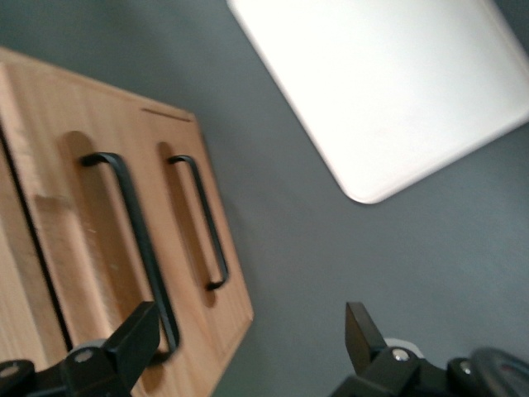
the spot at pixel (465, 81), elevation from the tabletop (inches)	0
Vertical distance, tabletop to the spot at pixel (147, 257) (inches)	10
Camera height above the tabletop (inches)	19
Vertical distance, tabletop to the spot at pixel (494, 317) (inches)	0
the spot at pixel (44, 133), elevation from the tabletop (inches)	12
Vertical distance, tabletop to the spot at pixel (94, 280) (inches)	12
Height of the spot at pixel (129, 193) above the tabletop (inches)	10
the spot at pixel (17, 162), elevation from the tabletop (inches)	13
